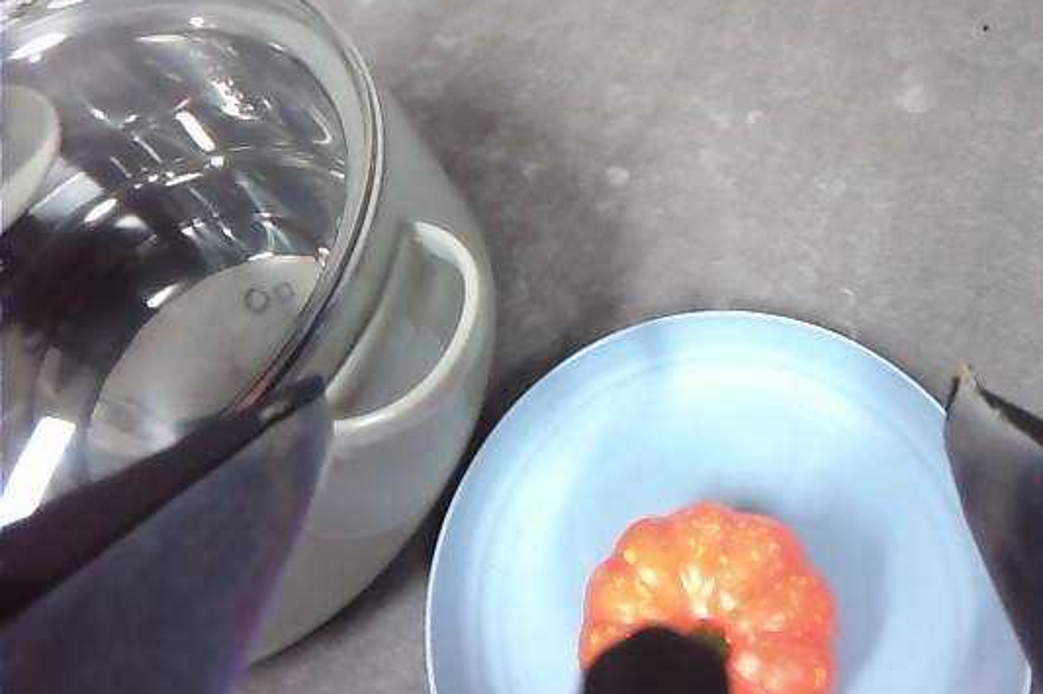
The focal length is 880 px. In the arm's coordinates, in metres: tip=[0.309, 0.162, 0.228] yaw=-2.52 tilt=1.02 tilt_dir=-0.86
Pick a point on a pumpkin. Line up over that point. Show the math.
Pumpkin: at (715, 593)
Spot straight below the gripper: (705, 636)
Error right in the image ≈ 0.003 m
Error up in the image ≈ 0.011 m
Image right, in the arm's axes = (cos(yaw), sin(yaw)) = (cos(-2.52), sin(-2.52)) = (-0.813, -0.582)
Image up, in the arm's axes = (-sin(yaw), cos(yaw)) = (0.582, -0.813)
Move = error right × image right + error up × image up = 0.003 × (-0.813, -0.582) + 0.011 × (0.582, -0.813) = (0.004, -0.011) m
Target = tip + move = (0.309, 0.162) + (0.004, -0.011) = (0.313, 0.151) m
Length of the move = √(0.004² + (-0.011)²) = 0.012 m
Lined up before the move (within 0.02 m)? 0.012 < 0.02, so yes
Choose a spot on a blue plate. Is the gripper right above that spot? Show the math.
Blue plate: at (687, 407)
Spot straight below the gripper: (705, 636)
Error right in the image ≈ -0.006 m
Error up in the image ≈ 0.094 m
Image right, in the arm's axes = (cos(yaw), sin(yaw)) = (cos(-2.52), sin(-2.52)) = (-0.813, -0.582)
Image up, in the arm's axes = (-sin(yaw), cos(yaw)) = (0.582, -0.813)
Move = error right × image right + error up × image up = -0.006 × (-0.813, -0.582) + 0.094 × (0.582, -0.813) = (0.060, -0.073) m
Target = tip + move = (0.309, 0.162) + (0.060, -0.073) = (0.369, 0.089) m
Length of the move = √(0.060² + (-0.073)²) = 0.094 m
Lined up (within 0.02 m)? 0.094 ≥ 0.02, so no
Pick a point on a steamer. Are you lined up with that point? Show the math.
Steamer: at (402, 407)
Spot straight below the gripper: (705, 636)
Error right in the image ≈ -0.076 m
Error up in the image ≈ 0.046 m
Image right, in the arm's axes = (cos(yaw), sin(yaw)) = (cos(-2.52), sin(-2.52)) = (-0.813, -0.582)
Image up, in the arm's axes = (-sin(yaw), cos(yaw)) = (0.582, -0.813)
Move = error right × image right + error up × image up = -0.076 × (-0.813, -0.582) + 0.046 × (0.582, -0.813) = (0.089, 0.007) m
Target = tip + move = (0.309, 0.162) + (0.089, 0.007) = (0.398, 0.169) m
Length of the move = √(0.089² + 0.007²) = 0.089 m
Lined up (within 0.02 m)? 0.089 ≥ 0.02, so no
